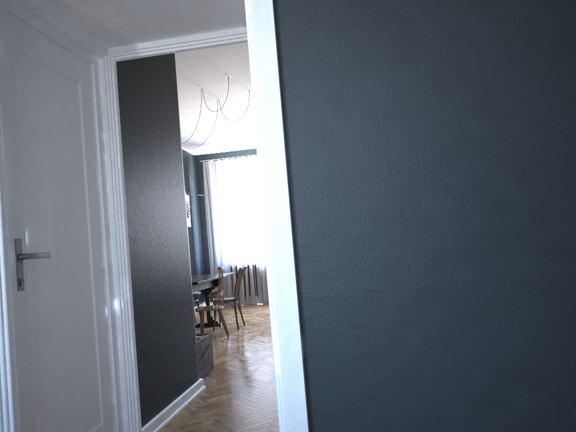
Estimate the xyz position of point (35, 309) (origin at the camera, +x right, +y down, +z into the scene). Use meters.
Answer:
(-1.07, 0.36, 2.11)

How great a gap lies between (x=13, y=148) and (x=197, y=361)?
2.31 meters

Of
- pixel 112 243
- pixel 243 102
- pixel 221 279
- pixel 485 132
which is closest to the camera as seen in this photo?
pixel 485 132

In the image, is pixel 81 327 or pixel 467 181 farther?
pixel 81 327

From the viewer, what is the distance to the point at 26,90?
218cm

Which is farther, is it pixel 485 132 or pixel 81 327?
pixel 81 327

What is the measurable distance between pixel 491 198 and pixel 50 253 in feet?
5.82

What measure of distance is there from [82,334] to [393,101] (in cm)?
183

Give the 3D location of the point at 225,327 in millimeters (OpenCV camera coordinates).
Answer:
(-747, 1245, 5991)

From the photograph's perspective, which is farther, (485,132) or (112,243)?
(112,243)

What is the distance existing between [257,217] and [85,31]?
682 cm

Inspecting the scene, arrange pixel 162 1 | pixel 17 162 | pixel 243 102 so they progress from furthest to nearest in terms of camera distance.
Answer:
pixel 243 102 > pixel 162 1 > pixel 17 162

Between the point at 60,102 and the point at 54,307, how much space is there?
99 cm

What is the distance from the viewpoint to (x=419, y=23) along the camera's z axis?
1.61 meters

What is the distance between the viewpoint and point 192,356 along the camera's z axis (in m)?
3.77

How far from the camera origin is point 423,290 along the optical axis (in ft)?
5.19

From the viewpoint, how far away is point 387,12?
1624 millimetres

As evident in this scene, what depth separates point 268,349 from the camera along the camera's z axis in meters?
5.16

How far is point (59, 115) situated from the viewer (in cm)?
241

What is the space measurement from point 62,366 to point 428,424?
1615mm

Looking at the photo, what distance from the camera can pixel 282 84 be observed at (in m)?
1.67

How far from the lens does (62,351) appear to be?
227 centimetres

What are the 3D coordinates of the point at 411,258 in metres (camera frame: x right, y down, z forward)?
(0.39, 0.11, 1.59)
